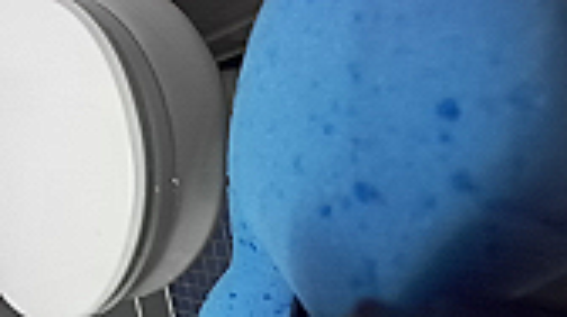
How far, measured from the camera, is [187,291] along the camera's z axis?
0.967 meters

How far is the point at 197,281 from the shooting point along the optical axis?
3.037 feet
